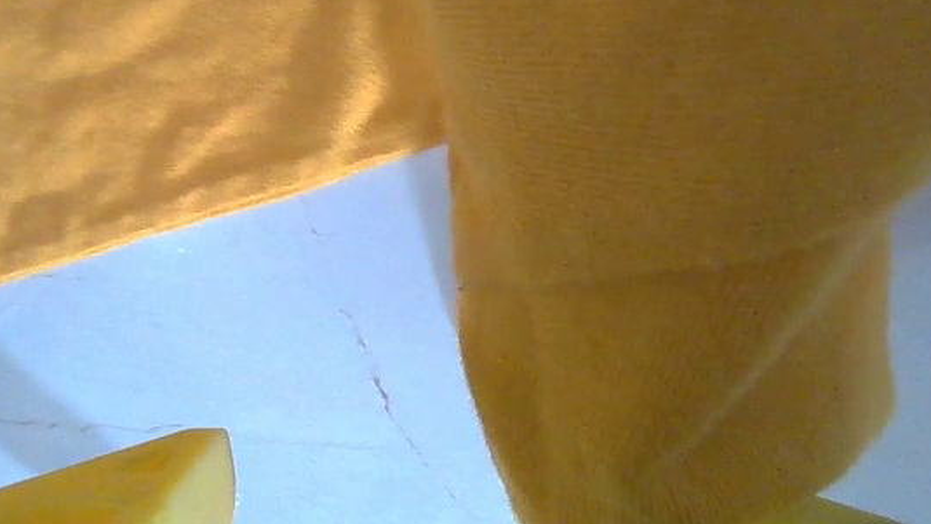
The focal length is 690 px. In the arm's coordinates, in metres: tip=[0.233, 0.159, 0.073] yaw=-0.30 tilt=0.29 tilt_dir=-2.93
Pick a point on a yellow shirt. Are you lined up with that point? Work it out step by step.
Yellow shirt: at (665, 18)
Going straight down, the gripper lands at: (477, 224)
Error right in the picture ≈ 0.025 m
Error up in the picture ≈ 0.052 m
Picture right, in the arm's axes = (cos(yaw), sin(yaw)) = (cos(-0.30), sin(-0.30)) = (0.955, -0.296)
Picture up, in the arm's axes = (-sin(yaw), cos(yaw)) = (0.296, 0.955)
Move = error right · picture right + error up · picture up = 0.025 · (0.955, -0.296) + 0.052 · (0.296, 0.955) = (0.039, 0.042) m
Goal = tip + move = (0.233, 0.159) + (0.039, 0.042) = (0.272, 0.201) m
Length of the move = √(0.039² + 0.042²) = 0.057 m
Lined up (within 0.02 m)? 0.057 ≥ 0.02, so no
